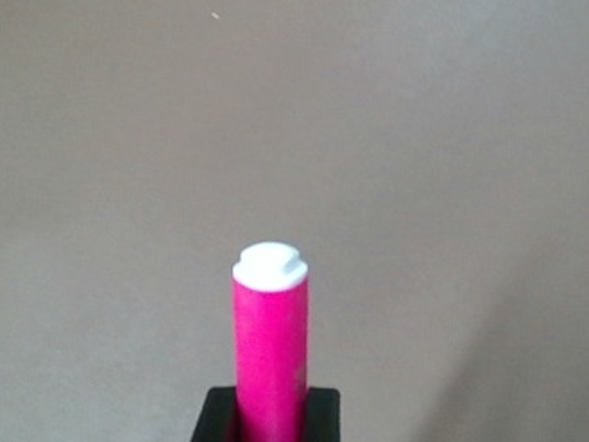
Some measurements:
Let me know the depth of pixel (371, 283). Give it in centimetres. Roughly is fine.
41 centimetres
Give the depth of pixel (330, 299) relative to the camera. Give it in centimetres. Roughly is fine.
40 centimetres
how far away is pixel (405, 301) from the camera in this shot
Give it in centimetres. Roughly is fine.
40 centimetres
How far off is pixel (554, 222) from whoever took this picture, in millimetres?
408 millimetres
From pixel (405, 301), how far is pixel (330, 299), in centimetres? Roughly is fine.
4 centimetres
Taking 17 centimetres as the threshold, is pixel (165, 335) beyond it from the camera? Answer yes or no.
yes
